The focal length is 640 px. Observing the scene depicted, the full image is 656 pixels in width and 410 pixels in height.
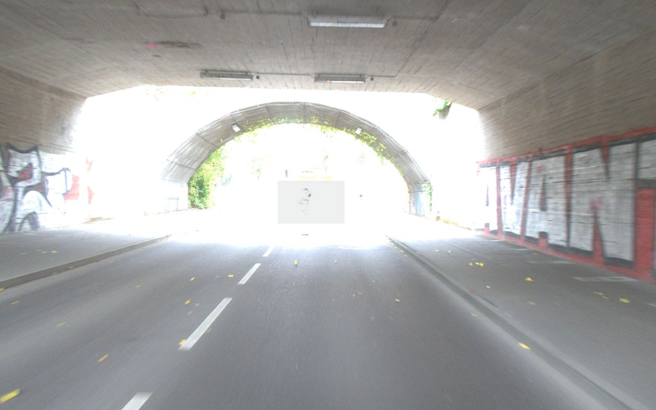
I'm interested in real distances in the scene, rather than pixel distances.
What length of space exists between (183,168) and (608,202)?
1077 inches

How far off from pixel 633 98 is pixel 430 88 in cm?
1090

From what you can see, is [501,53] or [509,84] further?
[509,84]

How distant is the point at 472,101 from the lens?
2237 cm

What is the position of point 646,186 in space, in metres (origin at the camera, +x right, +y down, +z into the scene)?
(5.58, -0.30, 11.13)

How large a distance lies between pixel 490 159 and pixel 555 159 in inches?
245

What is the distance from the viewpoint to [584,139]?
45.6 feet

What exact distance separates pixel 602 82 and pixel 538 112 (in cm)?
392

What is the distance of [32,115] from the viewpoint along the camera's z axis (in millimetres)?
18441

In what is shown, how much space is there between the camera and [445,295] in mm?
9866

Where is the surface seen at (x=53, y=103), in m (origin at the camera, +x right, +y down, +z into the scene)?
(-8.40, -2.95, 19.78)

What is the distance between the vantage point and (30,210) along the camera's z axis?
1852 centimetres

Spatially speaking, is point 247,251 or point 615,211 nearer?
point 615,211

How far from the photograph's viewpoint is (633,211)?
38.1 ft

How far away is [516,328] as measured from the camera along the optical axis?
7281mm

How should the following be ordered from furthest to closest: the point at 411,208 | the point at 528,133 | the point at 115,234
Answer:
the point at 411,208, the point at 115,234, the point at 528,133

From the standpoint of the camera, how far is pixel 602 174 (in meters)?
13.0

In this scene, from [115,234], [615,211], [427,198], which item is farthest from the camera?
[427,198]

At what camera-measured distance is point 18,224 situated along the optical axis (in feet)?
58.6

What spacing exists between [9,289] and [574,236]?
11.3 meters

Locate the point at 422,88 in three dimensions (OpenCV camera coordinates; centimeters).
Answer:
(329, -386, 2231)

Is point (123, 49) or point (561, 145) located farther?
point (123, 49)

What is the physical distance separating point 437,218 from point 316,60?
15.6m
